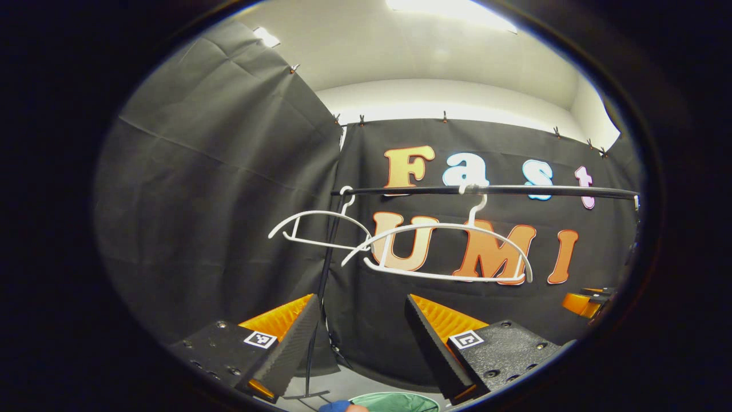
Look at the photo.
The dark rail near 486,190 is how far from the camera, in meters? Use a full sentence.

The dark rail near 486,190 lies at roughly 0.272 meters from the camera.

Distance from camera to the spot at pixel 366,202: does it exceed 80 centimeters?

Yep

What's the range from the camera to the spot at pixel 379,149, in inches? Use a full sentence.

The distance from the camera to the spot at pixel 379,149 is 40.2 inches.

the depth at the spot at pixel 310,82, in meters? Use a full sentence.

The range from the camera to the spot at pixel 310,82 is 1.761 meters.

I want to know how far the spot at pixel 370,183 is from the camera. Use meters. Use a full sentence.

The spot at pixel 370,183 has a depth from the camera of 0.985 meters.

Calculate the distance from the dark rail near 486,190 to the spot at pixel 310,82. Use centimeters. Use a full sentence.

The distance of the dark rail near 486,190 from the spot at pixel 310,82 is about 253.8 centimeters.

